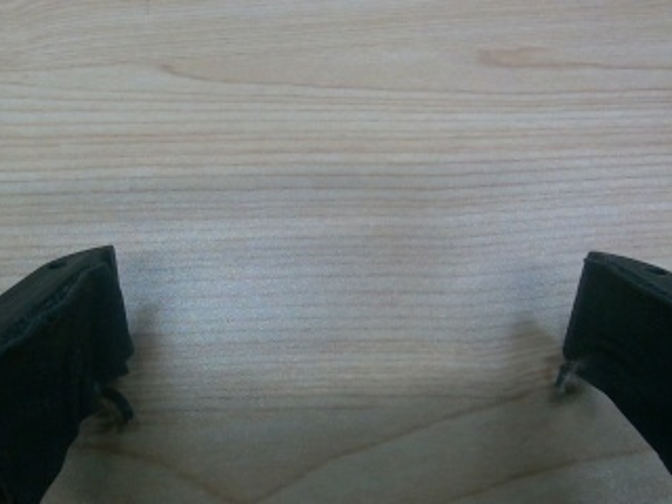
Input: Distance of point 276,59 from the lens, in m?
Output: About 0.132 meters
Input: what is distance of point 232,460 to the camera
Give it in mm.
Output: About 91 millimeters
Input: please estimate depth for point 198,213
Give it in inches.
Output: About 4.4 inches
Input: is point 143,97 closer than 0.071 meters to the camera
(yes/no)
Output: No
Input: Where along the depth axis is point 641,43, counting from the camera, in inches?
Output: About 5.7 inches
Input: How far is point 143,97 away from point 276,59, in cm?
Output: About 3.9 centimeters
